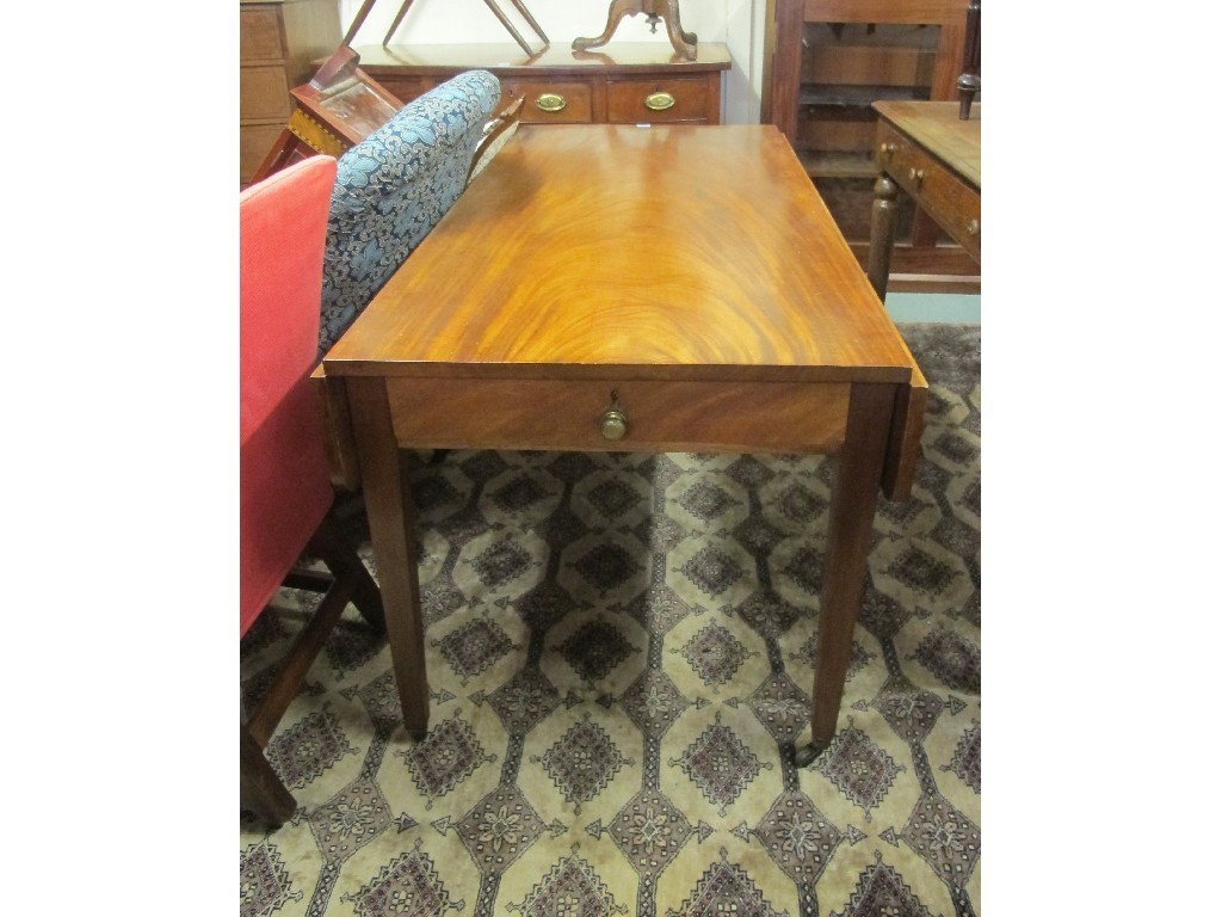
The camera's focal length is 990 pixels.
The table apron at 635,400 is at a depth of 4.3 feet.
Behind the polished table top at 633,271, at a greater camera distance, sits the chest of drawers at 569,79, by 5.0 feet.
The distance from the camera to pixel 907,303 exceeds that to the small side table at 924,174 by 3.6 feet.
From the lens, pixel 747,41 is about 11.3 feet away.
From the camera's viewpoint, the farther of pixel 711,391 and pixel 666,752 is pixel 666,752.
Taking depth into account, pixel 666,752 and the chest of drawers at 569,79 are 7.1 feet apart.
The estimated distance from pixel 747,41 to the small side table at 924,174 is 5.0 feet.
